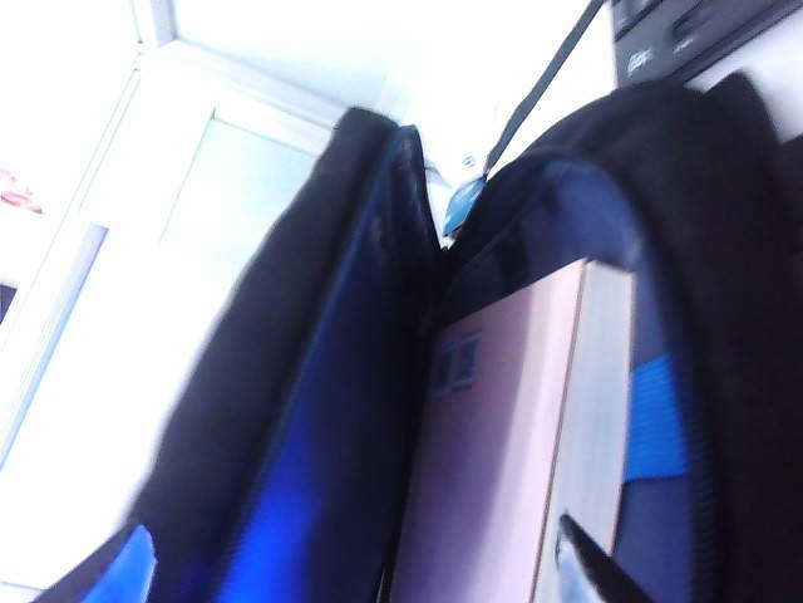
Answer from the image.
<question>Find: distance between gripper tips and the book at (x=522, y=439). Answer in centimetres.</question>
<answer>13.9</answer>
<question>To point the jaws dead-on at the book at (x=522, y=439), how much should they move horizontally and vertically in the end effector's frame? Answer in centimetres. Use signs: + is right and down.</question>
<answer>[5.1, 8.1]</answer>
